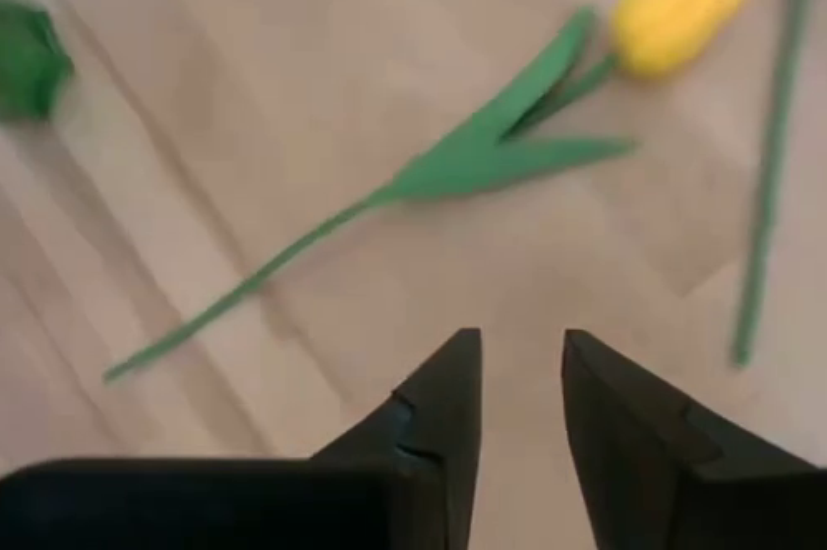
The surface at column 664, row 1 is 3 cm above the tabletop.
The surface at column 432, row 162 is 2 cm above the tabletop.
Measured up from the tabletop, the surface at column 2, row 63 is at 2 cm.
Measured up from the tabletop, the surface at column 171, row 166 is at 0 cm.
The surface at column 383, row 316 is 0 cm above the tabletop.
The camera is 23 cm above the tabletop.
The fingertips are 12 cm off the tabletop.
